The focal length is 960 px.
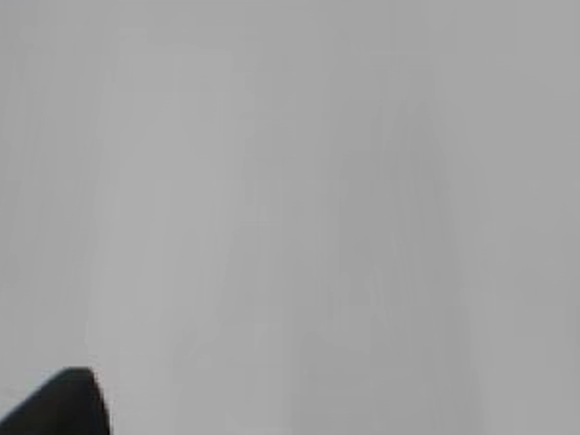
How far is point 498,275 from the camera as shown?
329mm

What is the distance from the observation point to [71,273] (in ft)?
1.126

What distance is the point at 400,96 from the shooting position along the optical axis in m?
0.388

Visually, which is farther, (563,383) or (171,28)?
(171,28)

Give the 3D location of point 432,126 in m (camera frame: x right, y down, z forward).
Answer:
(0.056, -0.036, 0.377)

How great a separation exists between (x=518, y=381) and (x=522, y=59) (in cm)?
15.4

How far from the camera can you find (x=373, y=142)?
374 millimetres

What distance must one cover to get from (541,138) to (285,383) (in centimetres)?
14.4

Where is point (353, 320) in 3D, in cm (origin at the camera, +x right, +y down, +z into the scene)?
(2.1, 3.5, 32.2)

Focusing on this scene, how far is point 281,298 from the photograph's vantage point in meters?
0.330

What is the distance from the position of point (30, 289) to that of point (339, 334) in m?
0.108

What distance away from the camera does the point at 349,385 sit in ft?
1.006

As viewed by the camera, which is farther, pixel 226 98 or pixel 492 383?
pixel 226 98

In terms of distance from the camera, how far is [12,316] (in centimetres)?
33.3

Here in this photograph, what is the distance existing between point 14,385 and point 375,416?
116 mm

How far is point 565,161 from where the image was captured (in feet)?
1.182

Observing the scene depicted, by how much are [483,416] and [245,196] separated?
122 mm

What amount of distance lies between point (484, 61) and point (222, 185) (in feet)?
0.407

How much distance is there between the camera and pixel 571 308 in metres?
0.318

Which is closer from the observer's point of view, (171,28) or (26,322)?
(26,322)

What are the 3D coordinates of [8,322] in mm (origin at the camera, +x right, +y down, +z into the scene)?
(-93, 35, 332)
